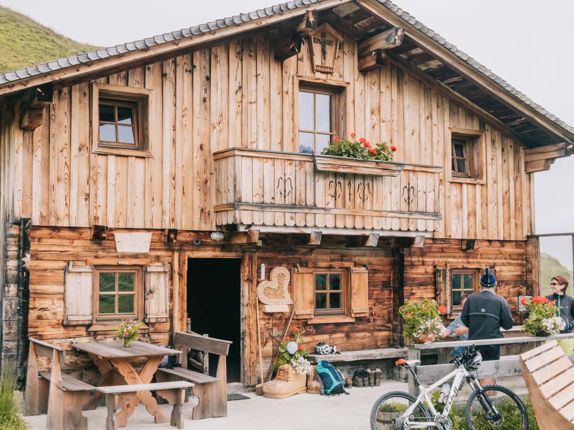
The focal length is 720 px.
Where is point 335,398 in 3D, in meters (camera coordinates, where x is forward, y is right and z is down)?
(11.72, 0.79, 2.98)

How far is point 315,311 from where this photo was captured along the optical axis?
1315 cm

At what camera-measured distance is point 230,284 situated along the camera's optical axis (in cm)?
1527

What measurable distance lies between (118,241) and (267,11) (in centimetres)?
448

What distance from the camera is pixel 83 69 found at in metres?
10.4

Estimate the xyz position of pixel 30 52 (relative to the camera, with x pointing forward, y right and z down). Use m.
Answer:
(54.75, -19.42, -12.34)

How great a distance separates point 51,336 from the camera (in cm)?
1056

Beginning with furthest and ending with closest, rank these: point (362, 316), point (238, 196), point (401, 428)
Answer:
point (362, 316)
point (238, 196)
point (401, 428)

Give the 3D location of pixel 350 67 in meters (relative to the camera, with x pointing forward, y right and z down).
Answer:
(13.73, 1.21, -2.80)

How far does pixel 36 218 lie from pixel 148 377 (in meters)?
2.94

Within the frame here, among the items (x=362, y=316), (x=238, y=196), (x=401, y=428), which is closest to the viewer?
(x=401, y=428)

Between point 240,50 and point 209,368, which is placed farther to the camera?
point 209,368

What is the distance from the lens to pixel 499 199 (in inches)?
597

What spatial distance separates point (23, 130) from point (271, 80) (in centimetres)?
441

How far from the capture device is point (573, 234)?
14622 millimetres

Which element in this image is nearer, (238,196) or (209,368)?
(238,196)

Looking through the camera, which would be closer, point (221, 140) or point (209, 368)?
point (221, 140)

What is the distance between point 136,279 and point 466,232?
6.81m

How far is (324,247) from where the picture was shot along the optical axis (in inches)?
520

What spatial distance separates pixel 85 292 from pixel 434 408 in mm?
5476

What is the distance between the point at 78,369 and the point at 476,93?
9325 mm

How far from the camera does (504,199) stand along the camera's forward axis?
50.0ft

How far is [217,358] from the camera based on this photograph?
15.7 metres
